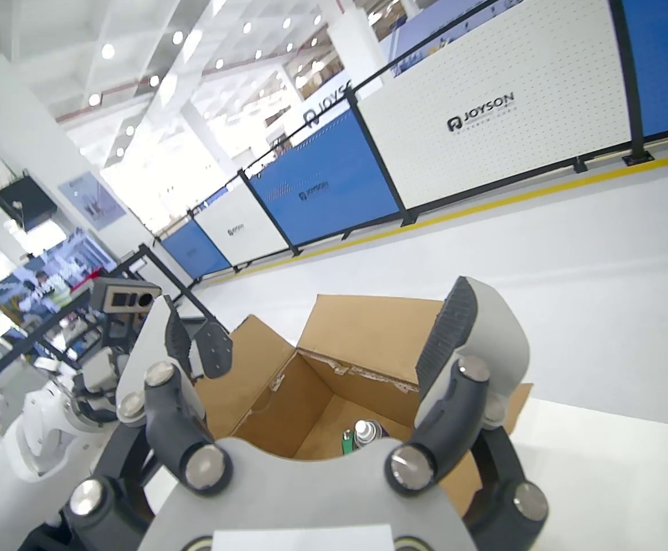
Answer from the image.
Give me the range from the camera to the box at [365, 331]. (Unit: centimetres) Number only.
44.6
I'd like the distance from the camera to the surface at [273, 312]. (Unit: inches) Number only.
97.8
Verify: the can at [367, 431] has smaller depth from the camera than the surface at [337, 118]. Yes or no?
yes
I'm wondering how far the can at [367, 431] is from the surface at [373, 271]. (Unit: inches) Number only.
72.9
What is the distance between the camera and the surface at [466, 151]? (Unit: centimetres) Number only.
195.2
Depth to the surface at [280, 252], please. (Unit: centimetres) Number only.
368.1
